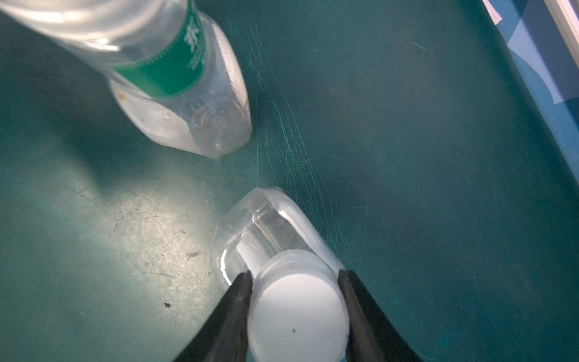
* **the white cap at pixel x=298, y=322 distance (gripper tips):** 2 centimeters
